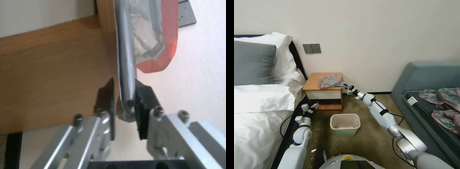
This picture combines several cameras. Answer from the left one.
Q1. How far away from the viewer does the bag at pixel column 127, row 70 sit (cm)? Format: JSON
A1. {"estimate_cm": 11.4}

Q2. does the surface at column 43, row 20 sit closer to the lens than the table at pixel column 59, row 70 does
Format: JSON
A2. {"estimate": true}

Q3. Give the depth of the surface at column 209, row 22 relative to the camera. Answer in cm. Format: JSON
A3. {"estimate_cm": 44.2}

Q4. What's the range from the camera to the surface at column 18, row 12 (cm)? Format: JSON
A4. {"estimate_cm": 11.0}

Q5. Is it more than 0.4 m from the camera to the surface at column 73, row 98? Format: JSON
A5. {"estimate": false}

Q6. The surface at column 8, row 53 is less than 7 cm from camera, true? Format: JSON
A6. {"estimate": false}

